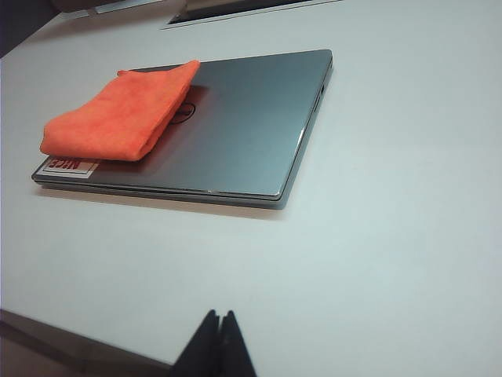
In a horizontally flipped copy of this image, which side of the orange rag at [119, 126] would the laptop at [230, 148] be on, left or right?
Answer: left
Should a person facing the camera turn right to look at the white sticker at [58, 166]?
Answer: yes
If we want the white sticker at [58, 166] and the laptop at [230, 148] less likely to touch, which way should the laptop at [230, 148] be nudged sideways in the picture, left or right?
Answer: right
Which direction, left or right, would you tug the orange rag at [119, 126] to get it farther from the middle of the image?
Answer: left
